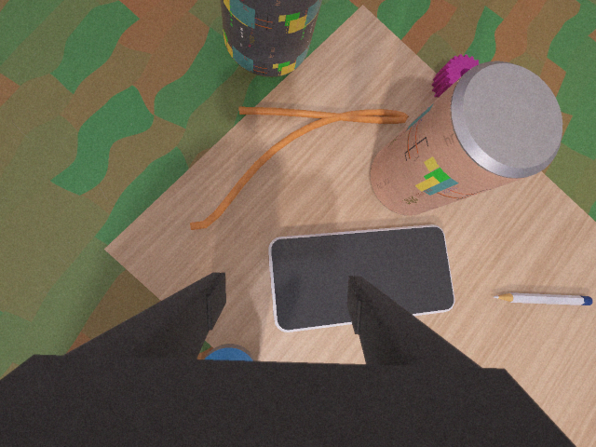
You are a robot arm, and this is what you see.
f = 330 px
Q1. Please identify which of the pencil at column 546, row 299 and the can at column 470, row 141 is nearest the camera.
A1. can

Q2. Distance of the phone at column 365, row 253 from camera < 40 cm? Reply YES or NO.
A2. YES

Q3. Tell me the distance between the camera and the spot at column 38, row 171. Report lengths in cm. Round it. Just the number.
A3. 25

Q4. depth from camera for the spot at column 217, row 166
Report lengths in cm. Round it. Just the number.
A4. 27

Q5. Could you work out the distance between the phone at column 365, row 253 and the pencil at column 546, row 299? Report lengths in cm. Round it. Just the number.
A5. 17

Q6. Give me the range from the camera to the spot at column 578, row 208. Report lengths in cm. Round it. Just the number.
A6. 31

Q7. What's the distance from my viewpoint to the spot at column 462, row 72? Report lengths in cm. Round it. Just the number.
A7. 30

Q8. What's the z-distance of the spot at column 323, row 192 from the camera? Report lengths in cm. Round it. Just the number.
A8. 28

